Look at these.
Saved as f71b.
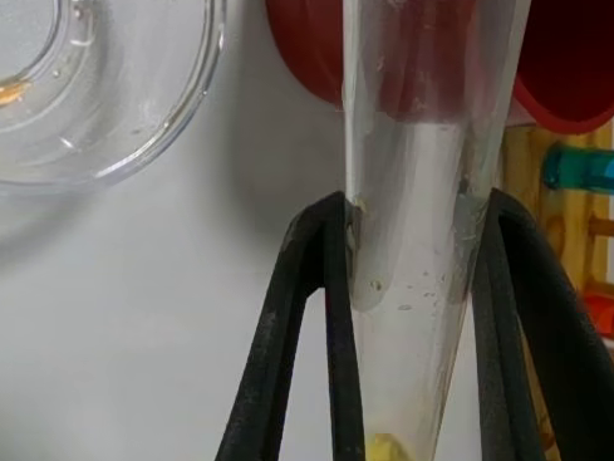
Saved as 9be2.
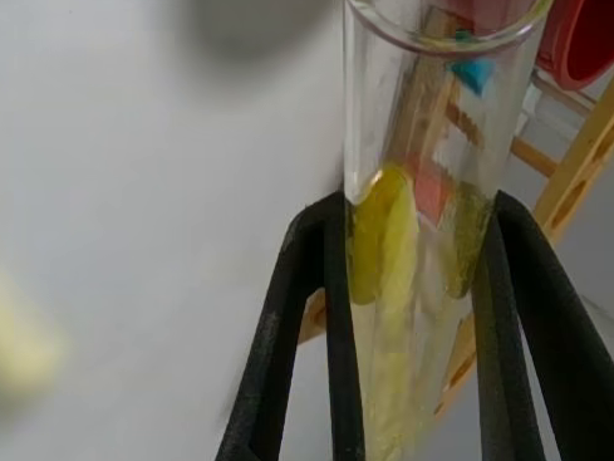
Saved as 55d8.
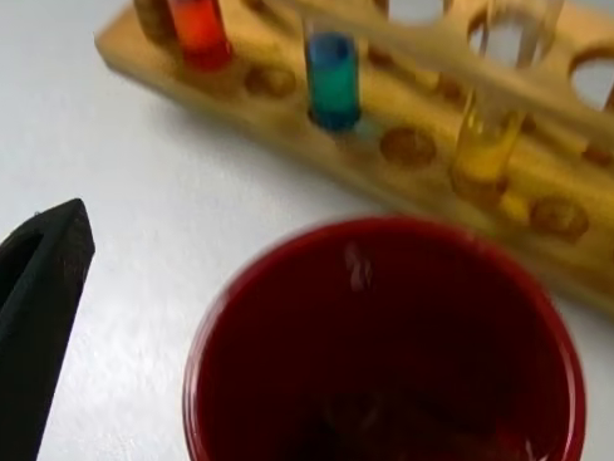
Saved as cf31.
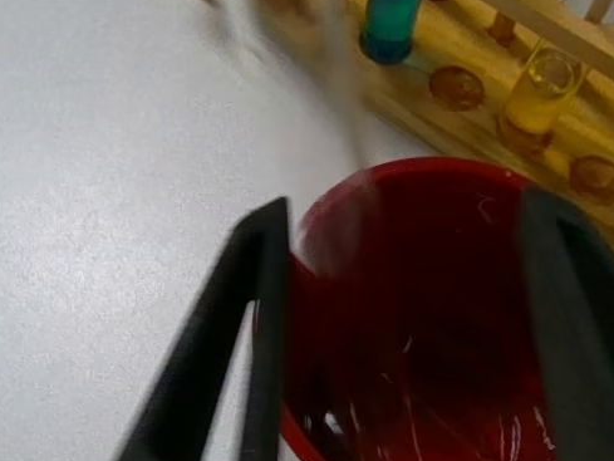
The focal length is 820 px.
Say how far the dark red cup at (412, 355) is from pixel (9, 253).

13.5 cm

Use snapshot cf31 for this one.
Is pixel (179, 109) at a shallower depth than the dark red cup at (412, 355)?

no

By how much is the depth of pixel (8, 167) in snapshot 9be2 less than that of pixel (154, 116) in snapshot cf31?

9.2 cm

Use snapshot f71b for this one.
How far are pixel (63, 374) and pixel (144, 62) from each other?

8.7 cm

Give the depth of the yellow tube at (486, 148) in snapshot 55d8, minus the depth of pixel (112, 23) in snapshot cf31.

-6.0 cm

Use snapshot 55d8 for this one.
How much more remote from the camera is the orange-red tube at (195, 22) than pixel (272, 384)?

8.5 cm

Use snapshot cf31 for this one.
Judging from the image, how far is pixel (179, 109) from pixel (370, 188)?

13.4 cm

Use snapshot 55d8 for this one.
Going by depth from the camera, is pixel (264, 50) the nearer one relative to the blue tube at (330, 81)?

no

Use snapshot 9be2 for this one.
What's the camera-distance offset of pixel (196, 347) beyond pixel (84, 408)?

4.7 cm

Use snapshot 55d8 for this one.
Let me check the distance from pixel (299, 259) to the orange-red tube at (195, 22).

14.2 cm

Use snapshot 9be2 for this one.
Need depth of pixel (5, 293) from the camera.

23.0 cm

